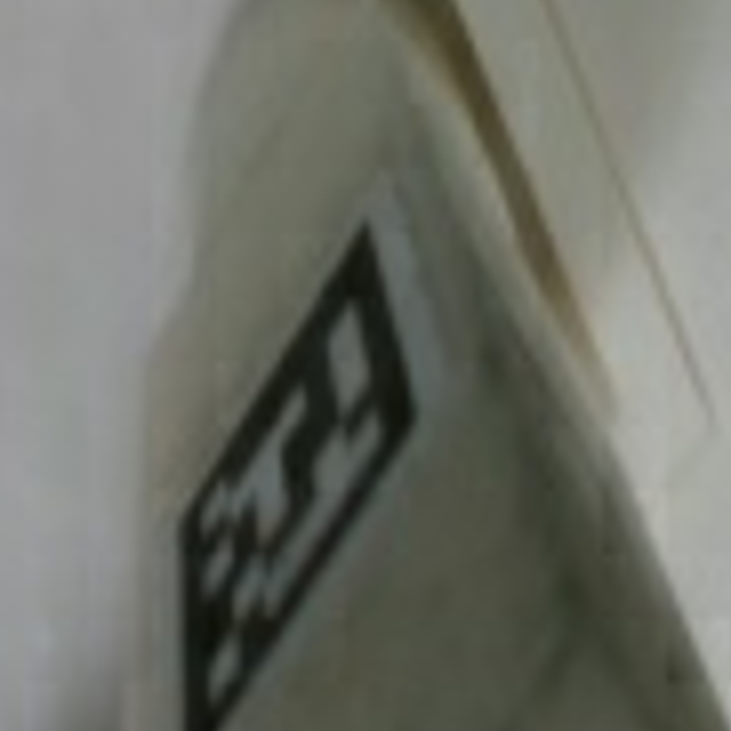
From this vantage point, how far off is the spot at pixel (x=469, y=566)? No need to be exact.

7 centimetres

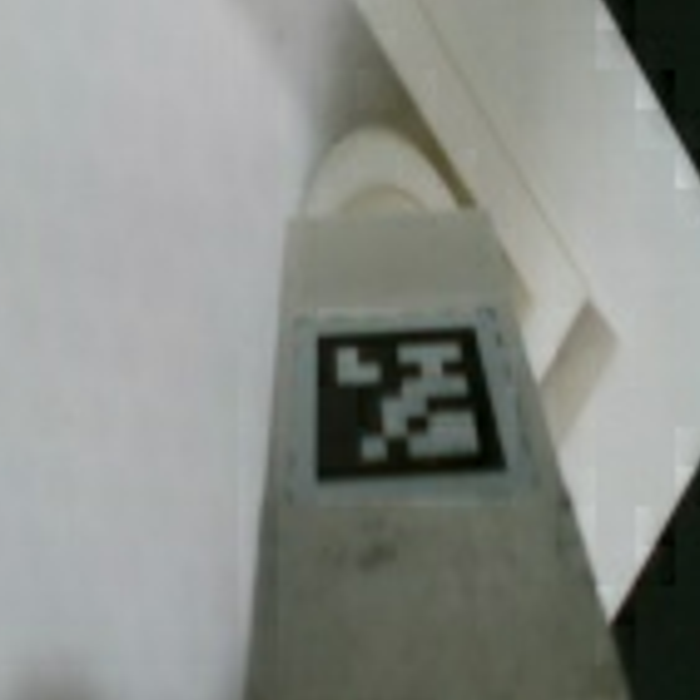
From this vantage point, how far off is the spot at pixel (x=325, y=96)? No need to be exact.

15 centimetres

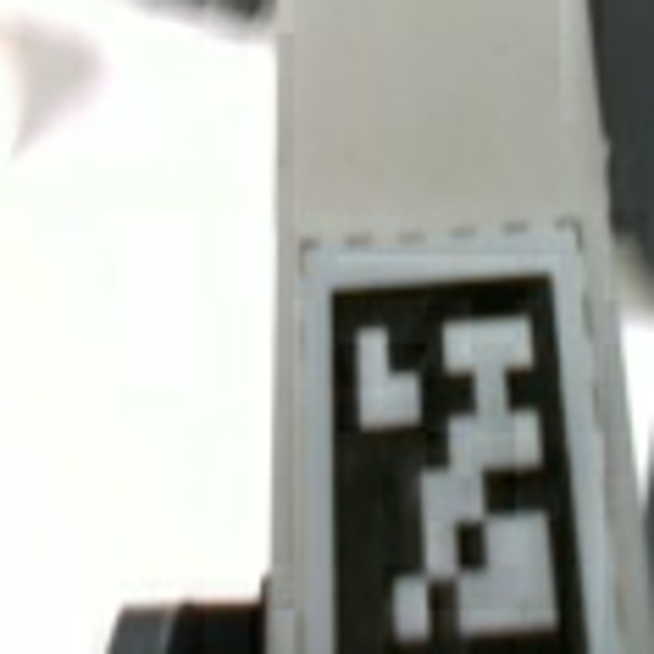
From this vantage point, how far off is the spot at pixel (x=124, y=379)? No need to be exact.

22 centimetres

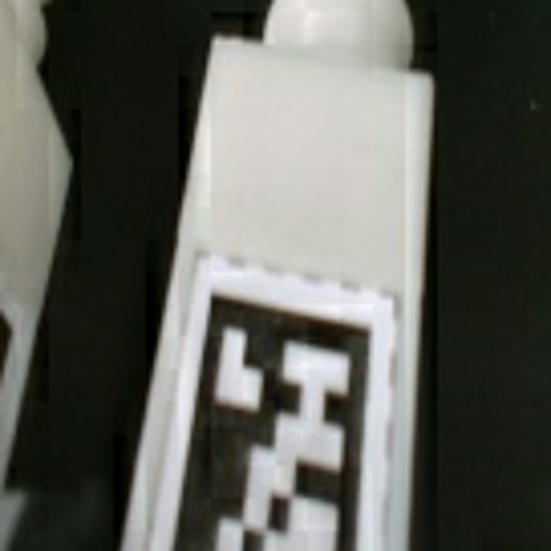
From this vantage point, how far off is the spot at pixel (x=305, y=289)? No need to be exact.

8 centimetres

